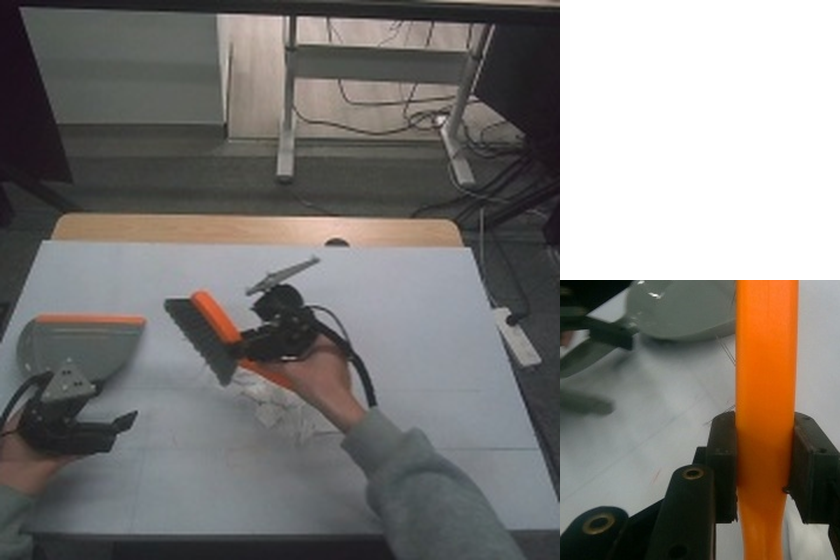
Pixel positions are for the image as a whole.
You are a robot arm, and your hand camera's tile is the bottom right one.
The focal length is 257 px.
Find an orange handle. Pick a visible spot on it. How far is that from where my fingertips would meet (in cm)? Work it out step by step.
Where the fingertips would meet: pixel (758, 433), depth: about 11.2 cm
Orange handle: pixel (766, 366), depth: about 8.7 cm
Forward = object depth - fingertip depth = 8.7 - 11.2 = -2.5 cm
Right of the fingertips: about 0.1 cm
Down from the fingertips: about -2.4 cm
Total distance = sqrt(forward^2 + right^2 + down^2) = sqrt((-2.5)^2 + 0.1^2 + (-2.4)^2) = 3.5 cm
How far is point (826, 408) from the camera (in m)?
0.210
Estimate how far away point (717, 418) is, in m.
0.111
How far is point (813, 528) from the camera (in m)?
0.176
